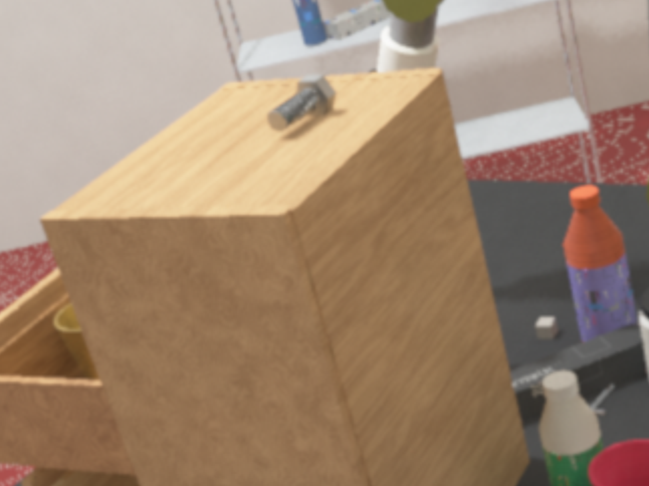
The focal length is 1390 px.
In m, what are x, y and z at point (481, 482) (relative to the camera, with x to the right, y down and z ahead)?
(0.145, 0.223, 1.282)

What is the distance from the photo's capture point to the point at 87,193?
1.152 m

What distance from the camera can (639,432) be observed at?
137.6 cm

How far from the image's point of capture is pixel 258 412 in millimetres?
1114

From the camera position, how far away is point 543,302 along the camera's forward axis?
5.509 feet

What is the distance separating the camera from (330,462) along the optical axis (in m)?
1.103

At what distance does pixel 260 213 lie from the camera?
1017 mm

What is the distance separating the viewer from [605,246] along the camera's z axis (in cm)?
146.5

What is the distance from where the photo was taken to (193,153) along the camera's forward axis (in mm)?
1179

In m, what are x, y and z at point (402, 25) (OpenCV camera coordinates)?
(0.087, -0.242, 1.555)

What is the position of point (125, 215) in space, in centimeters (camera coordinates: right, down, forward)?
(-15.1, -2.0, 108.2)

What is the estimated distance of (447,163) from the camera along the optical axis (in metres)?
1.226
